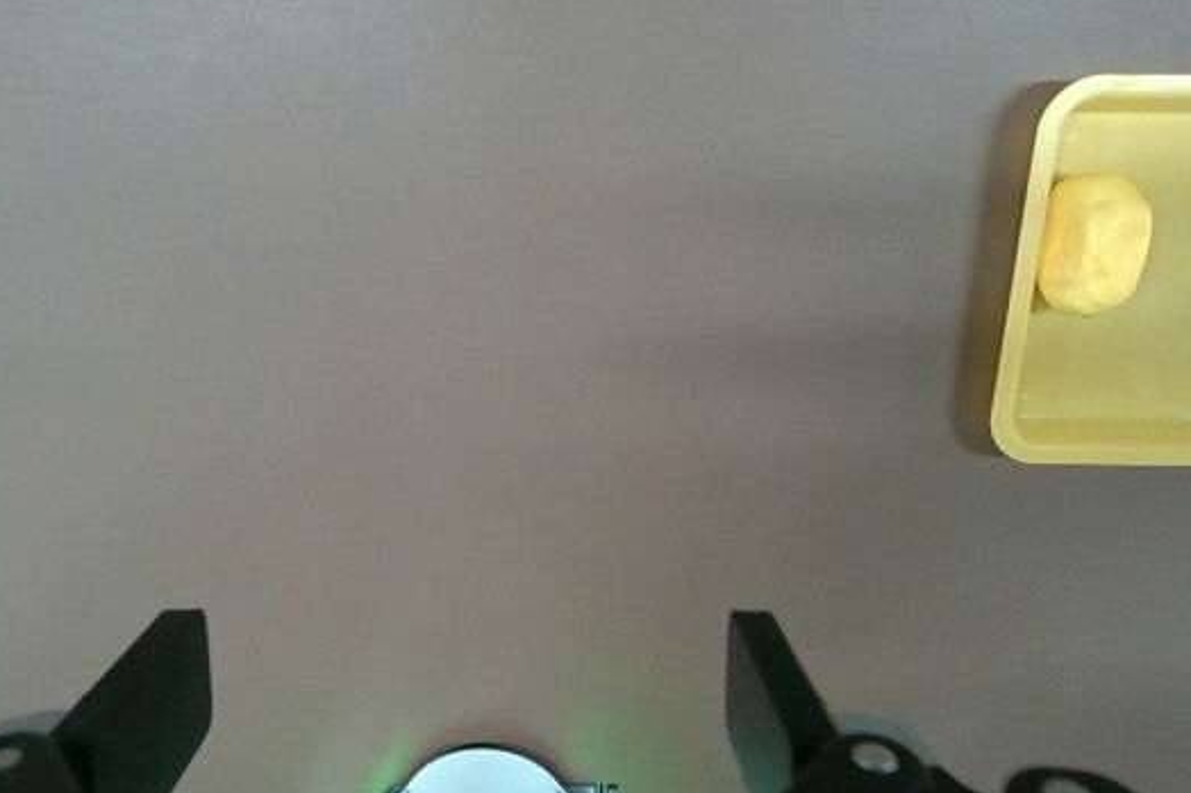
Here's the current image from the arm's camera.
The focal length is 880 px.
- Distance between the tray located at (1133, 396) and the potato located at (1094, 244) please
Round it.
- 14 centimetres.
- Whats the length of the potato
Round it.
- 9 centimetres.
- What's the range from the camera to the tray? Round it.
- 61 centimetres.
